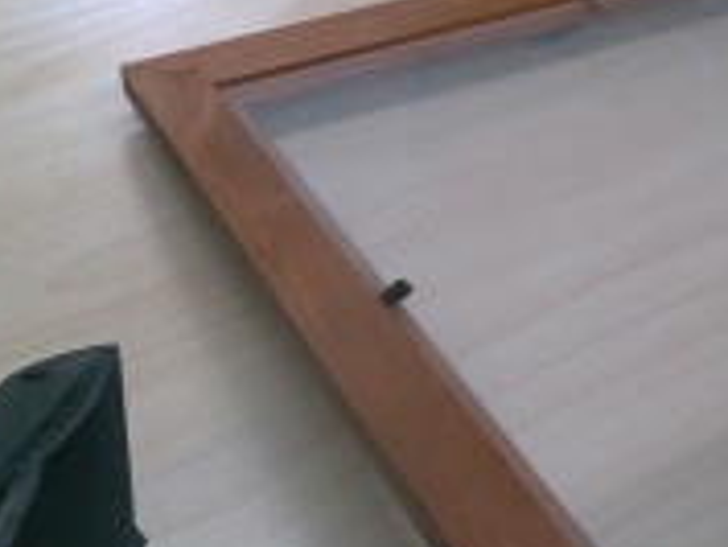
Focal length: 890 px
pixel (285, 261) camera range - 18.2 cm
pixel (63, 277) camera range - 20.1 cm
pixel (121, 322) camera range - 19.7 cm
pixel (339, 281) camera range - 17.9 cm
